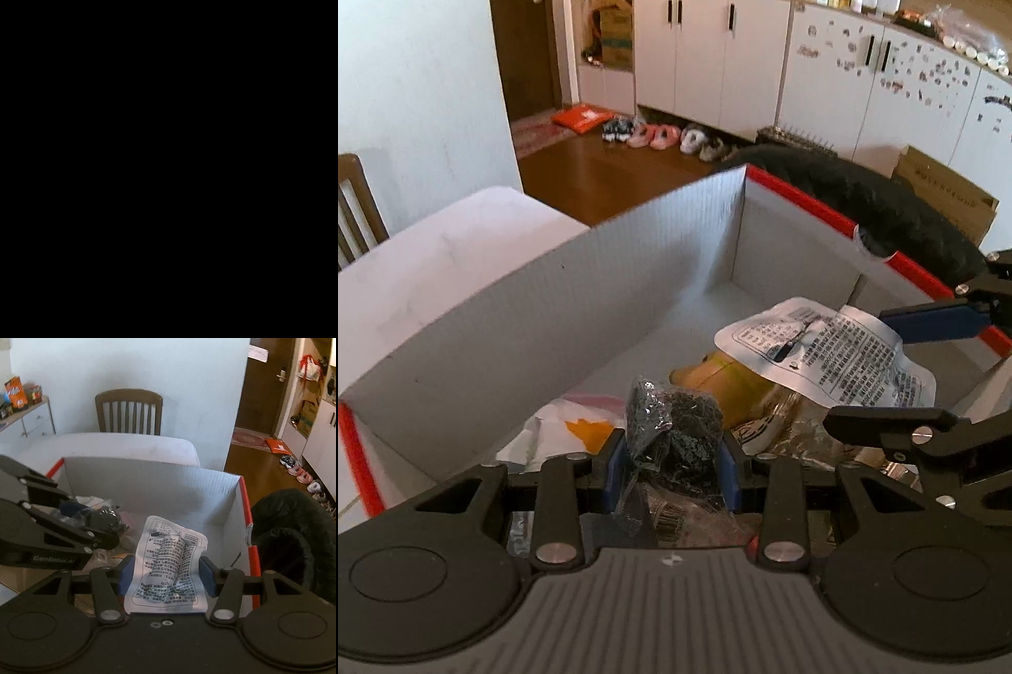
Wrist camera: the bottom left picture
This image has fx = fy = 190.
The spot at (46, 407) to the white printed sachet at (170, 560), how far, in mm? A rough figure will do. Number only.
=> 1465
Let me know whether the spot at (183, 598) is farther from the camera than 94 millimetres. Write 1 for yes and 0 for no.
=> 1
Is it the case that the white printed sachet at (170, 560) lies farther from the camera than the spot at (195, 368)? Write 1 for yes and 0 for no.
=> 0
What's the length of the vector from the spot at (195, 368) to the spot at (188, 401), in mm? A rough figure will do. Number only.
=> 225
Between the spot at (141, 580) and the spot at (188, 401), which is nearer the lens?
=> spot at (141, 580)
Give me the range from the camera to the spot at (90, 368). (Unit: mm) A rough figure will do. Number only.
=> 908
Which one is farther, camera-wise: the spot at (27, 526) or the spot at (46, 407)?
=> spot at (46, 407)
